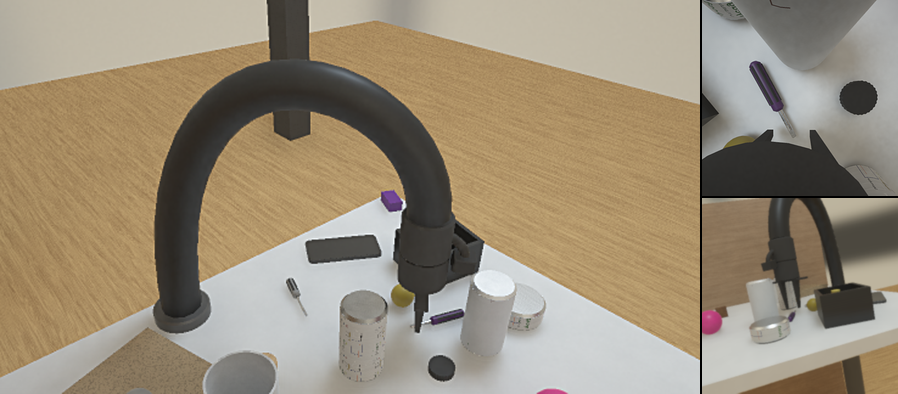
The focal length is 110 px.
Operator: What is the Euclidean distance between the spot at (782, 140) and the can located at (803, 26), in inches? Use a full sentence.
Robot: The spot at (782, 140) and the can located at (803, 26) are 5.5 inches apart.
Operator: how far the spot at (726, 19) from the cap located at (858, 97)
Report lengths in inches. Use a full sentence.
Robot: A straight line from the spot at (726, 19) to the cap located at (858, 97) would be 6.9 inches long.
Operator: Depth estimate for the screwdriver located at (770, 92), please. Report lengths in inches. Use a full sentence.
Robot: The estimated depth of the screwdriver located at (770, 92) from the camera is 5.0 inches.
Operator: I need to know which of the cap located at (858, 97) and the can located at (803, 26) is farther from the camera. Use a full sentence.
Robot: From the camera's viewpoint, the farther of the cap located at (858, 97) and the can located at (803, 26) is the cap.
Operator: What's the as-the-crow-flies distance from the spot at (885, 15) to the screwdriver located at (770, 92), in inches? Use a full sentence.
Robot: The vector from the spot at (885, 15) to the screwdriver located at (770, 92) has a length of 6.2 inches.
Operator: How far away from the viewer does the spot at (852, 156) sit, in inches? Use a full sentence.
Robot: The spot at (852, 156) appears at a camera distance of 5.9 inches.
Operator: How far into the scene is the spot at (813, 101), counting from the camera, in inches? Use a full sentence.
Robot: In camera coordinates, the spot at (813, 101) has a depth of 5.6 inches.
